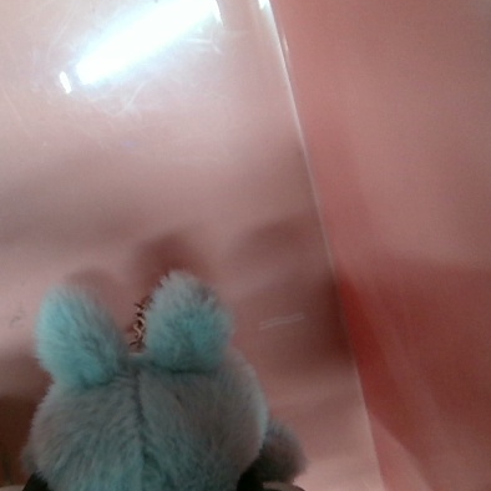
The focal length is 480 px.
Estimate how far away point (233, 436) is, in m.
0.12
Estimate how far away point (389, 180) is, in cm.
10.9
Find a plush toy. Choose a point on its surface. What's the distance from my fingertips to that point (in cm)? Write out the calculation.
Where the fingertips would meet: at (150, 457), depth ~ 16.4 cm
Plush toy: at (147, 436), depth ~ 11.4 cm
Forward = object depth - fingertip depth = 11.4 - 16.4 = -5.0 cm
Right of the fingertips ~ 0.3 cm
Down from the fingertips ~ -2.3 cm
Distance = sqrt(forward**2 + right**2 + down**2) = sqrt((-5.0)**2 + 0.3**2 + (-2.3)**2) = 5.5 cm
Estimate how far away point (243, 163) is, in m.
0.14
